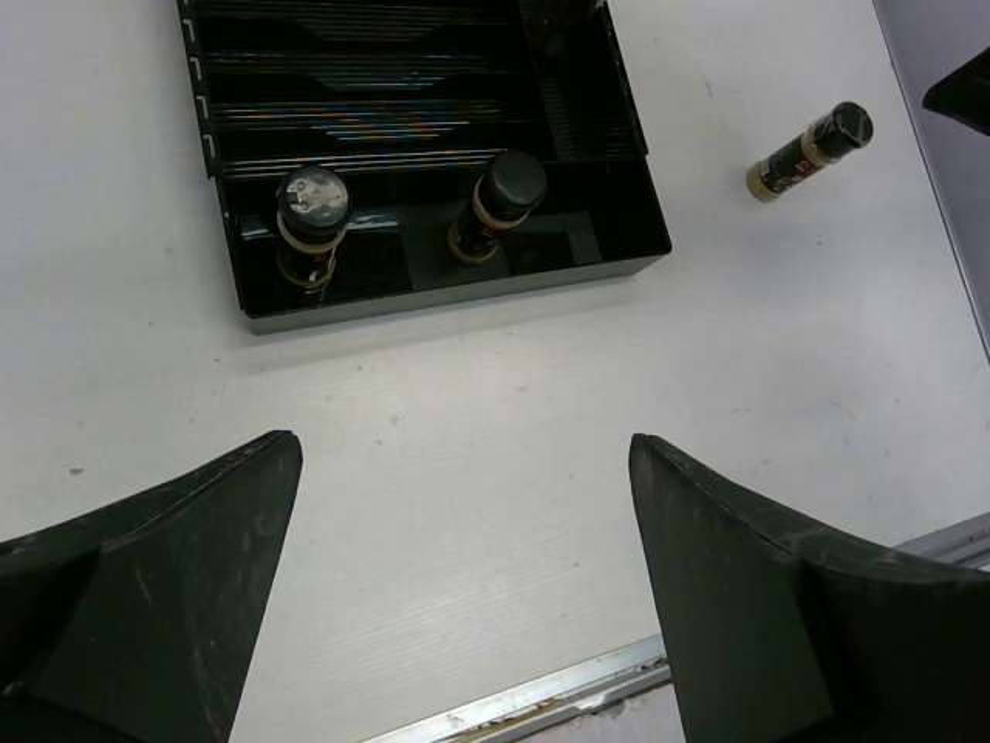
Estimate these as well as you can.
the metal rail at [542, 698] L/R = right
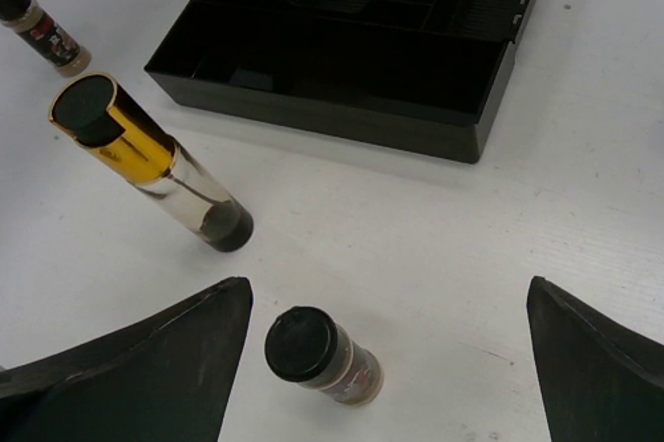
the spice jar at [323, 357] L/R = left
